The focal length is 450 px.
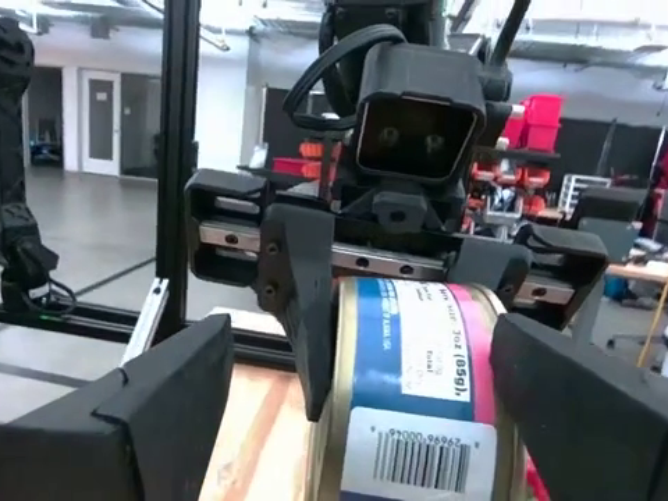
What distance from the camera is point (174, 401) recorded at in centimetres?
7.2

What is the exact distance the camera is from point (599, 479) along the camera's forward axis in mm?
72

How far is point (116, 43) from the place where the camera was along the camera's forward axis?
4559mm

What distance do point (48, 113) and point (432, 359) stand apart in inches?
223.35

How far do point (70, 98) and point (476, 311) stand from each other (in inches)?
219.32

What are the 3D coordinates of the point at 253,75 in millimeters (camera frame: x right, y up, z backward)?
(-848, 1840, -4717)

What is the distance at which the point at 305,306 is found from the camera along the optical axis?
0.460ft

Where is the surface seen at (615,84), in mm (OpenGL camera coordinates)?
(2749, 1626, -4464)

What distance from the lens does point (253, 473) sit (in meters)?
0.41

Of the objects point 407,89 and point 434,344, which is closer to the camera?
point 434,344

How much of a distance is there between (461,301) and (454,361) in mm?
22

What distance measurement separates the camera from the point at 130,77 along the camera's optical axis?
4659 millimetres

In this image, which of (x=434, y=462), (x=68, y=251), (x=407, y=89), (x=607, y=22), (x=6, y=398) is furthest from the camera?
(x=607, y=22)

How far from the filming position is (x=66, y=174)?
5105 mm

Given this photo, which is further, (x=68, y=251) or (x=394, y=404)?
(x=68, y=251)

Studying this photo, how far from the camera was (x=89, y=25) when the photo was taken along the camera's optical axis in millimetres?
4497

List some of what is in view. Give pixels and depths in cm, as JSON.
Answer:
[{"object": "can", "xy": [429, 376], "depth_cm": 11.0}]

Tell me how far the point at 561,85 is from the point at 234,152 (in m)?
3.35
